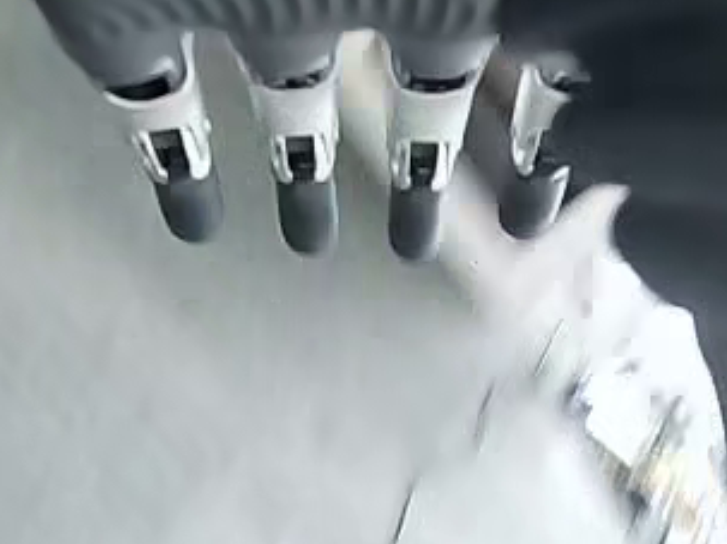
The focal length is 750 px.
What is the distance between the camera and the spot at pixel (x=404, y=20)? 7.2 centimetres
The spot at pixel (x=171, y=13): less than 20 centimetres from camera? True or false? true
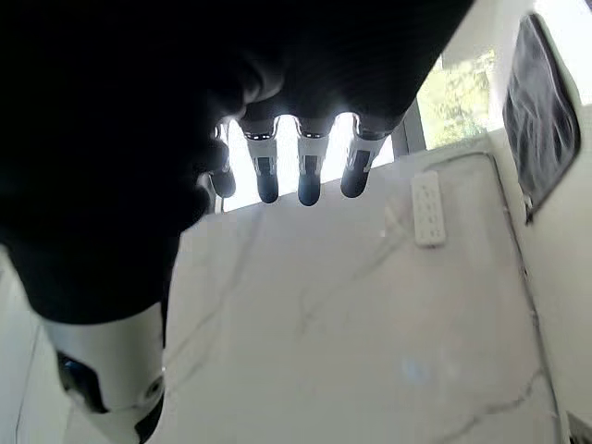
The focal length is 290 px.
What is the distance between the camera and the spot at pixel (x=558, y=246)? 44.1 centimetres
The spot at pixel (x=401, y=66): less than 5 centimetres from camera? True or false? false
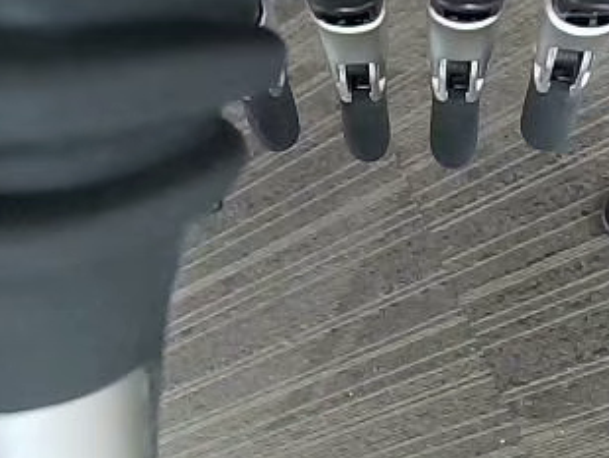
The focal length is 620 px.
What is the distance between the camera and the spot at pixel (x=435, y=236)? 65.4 centimetres
The spot at pixel (x=332, y=435): less than 30 centimetres from camera? True or false? false
